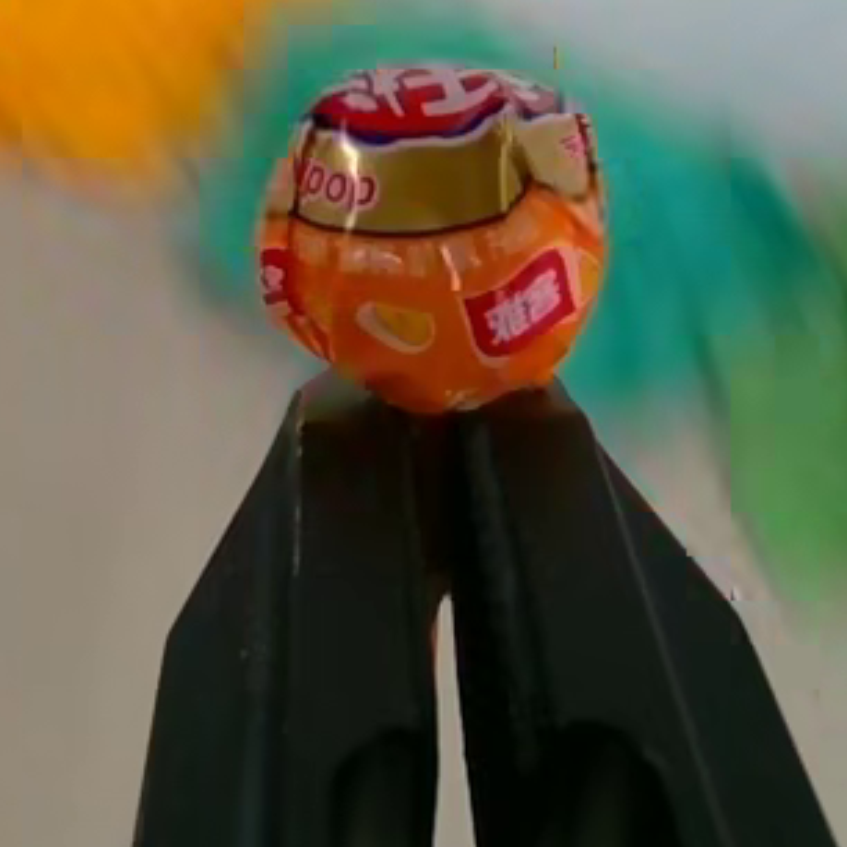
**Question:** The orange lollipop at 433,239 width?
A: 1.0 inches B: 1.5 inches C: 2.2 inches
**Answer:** A

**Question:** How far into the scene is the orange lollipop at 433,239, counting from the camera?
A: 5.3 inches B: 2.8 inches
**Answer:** B

